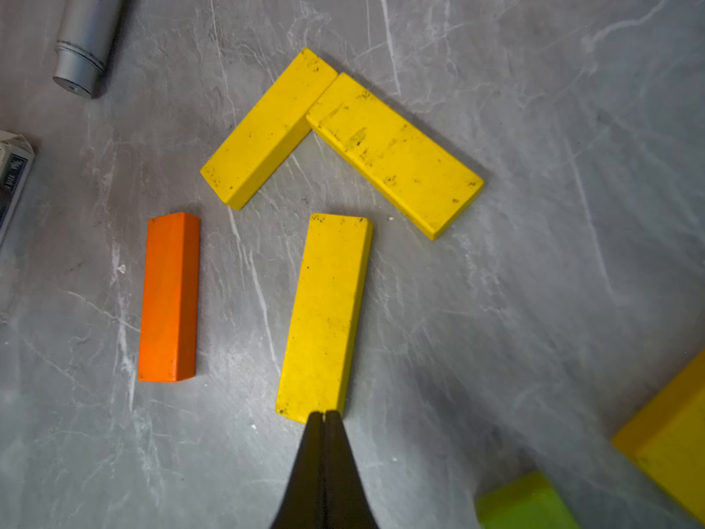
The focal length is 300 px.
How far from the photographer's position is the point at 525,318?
131mm

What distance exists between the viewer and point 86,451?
174mm

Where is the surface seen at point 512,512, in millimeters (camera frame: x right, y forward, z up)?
(55, 111, -80)

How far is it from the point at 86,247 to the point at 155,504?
168mm

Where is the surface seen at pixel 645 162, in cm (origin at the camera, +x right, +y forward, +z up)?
(11.6, 13.0, 3.8)

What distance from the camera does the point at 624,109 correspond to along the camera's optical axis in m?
0.135

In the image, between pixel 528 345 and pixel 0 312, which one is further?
pixel 0 312

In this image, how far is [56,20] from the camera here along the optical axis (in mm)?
260

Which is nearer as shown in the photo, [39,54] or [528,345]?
[528,345]

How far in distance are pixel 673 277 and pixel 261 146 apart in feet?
0.606

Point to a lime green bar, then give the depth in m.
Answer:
(524,504), 0.111 m

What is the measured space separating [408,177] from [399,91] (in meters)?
0.055

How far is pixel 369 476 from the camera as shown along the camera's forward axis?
13.5 cm

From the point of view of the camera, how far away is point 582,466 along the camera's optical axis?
0.393 feet

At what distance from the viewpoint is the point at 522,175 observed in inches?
5.50

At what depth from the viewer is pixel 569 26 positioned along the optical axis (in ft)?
0.475

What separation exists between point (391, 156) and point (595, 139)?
0.084 m

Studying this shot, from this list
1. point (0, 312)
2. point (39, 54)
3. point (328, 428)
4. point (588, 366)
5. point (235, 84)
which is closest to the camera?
point (328, 428)
